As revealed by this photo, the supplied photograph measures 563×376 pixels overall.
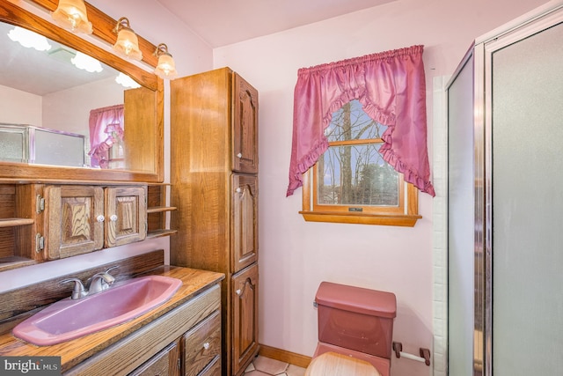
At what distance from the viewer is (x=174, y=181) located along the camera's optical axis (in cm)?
165

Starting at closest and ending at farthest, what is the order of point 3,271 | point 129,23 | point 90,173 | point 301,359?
point 3,271 → point 90,173 → point 129,23 → point 301,359

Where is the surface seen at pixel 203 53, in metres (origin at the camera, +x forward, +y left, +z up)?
(2.03, 0.68, 1.17)

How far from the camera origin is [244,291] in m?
1.64

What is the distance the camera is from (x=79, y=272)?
1.17 metres

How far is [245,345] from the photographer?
168 centimetres

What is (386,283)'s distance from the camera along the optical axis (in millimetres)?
1634

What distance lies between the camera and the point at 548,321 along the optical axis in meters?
0.80

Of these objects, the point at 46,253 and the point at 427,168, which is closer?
the point at 46,253

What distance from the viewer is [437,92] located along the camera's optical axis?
1.53 m

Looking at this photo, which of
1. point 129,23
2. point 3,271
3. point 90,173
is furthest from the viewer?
point 129,23

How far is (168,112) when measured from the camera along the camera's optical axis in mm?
1652

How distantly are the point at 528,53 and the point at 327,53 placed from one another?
3.96 feet

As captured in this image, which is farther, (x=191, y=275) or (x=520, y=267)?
(x=191, y=275)

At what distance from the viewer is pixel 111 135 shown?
4.28 feet

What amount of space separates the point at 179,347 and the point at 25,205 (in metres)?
0.88

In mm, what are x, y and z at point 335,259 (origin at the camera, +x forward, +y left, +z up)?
(1764, -410, -540)

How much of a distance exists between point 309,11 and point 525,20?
129cm

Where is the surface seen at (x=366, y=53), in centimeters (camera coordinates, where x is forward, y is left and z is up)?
(168, -61, 97)

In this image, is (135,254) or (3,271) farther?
(135,254)

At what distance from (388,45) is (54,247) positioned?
219 cm

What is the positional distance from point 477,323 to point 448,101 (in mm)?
1266

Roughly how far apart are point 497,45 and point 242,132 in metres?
1.34
